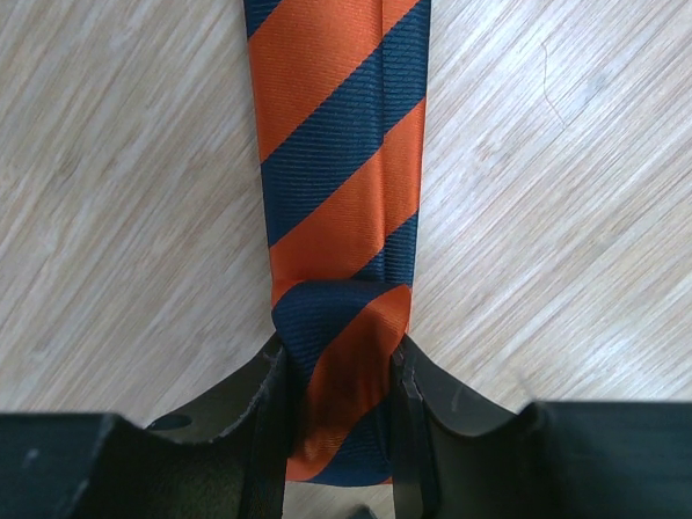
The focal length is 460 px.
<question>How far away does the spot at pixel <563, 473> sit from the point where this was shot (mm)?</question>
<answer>31 mm</answer>
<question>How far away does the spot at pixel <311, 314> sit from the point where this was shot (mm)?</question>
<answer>119 mm</answer>
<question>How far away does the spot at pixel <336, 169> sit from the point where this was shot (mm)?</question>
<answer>123 mm</answer>
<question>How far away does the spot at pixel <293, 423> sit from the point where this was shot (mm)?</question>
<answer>104 mm</answer>
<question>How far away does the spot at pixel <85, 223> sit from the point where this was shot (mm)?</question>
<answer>135 mm</answer>
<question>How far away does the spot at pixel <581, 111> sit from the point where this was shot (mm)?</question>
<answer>129 mm</answer>
